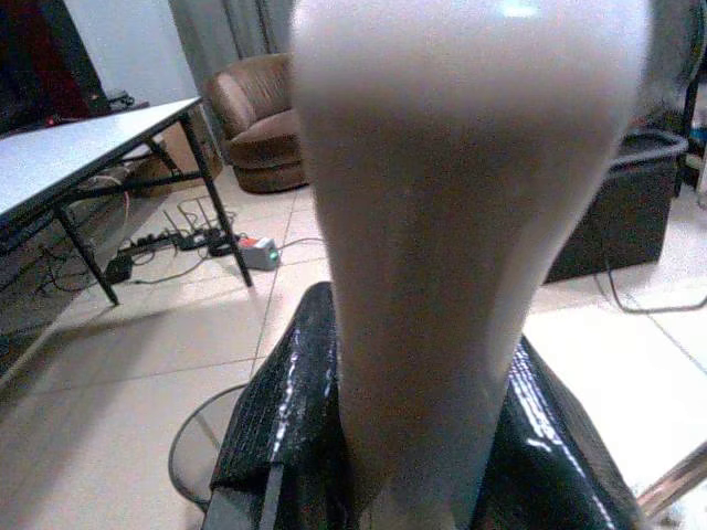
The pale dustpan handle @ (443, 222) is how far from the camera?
5.6 cm.
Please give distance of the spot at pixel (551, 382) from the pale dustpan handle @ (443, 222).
3.1 cm.
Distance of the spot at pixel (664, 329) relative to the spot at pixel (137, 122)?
136.9 cm.
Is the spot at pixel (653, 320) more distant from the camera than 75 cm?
Yes.
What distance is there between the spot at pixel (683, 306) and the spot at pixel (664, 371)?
22.8 cm.
